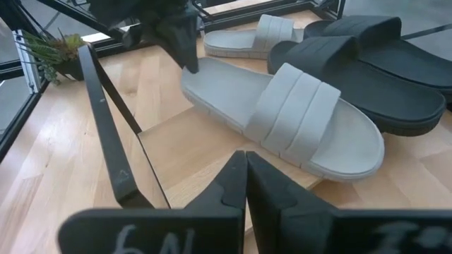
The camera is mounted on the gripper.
If this photo were rotated a quarter turn clockwise, would the black slide seen at (404,106) end up below or above the pebbled footbed seen at (223,90)?
=> below
If someone blew on the black slide seen at (404,106) from the side facing away from the middle of the photo, which way would it drift in the image, left or right?
=> left
Suppose a cable pulls the pebbled footbed seen at (223,90) and the strap seen at (275,27) toward the lens at the same speed. Does the pebbled footbed seen at (223,90) arrive first?
=> yes
